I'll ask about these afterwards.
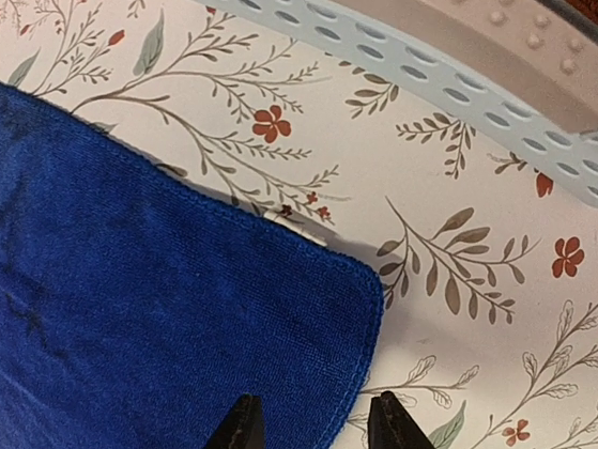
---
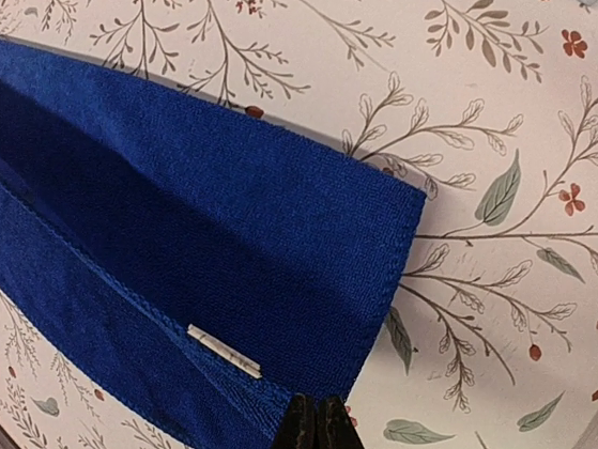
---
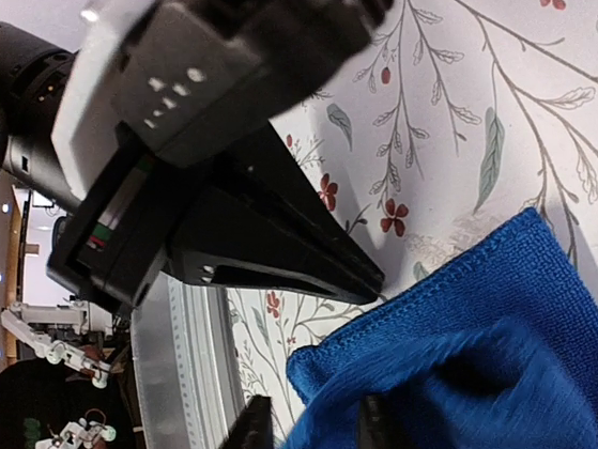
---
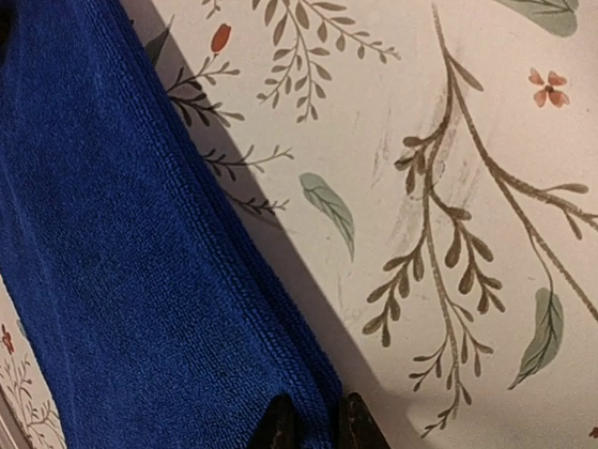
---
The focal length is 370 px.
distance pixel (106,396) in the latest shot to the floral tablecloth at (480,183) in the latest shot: 5.8 inches.
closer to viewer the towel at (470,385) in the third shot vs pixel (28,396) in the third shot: The towel at (470,385) in the third shot.
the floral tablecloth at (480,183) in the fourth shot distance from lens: 3.1 inches.
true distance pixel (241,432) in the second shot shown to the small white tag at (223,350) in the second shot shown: 1.8 inches.
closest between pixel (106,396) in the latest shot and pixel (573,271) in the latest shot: Pixel (573,271) in the latest shot.
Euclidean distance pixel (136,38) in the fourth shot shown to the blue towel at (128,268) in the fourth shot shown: 3.0 inches.
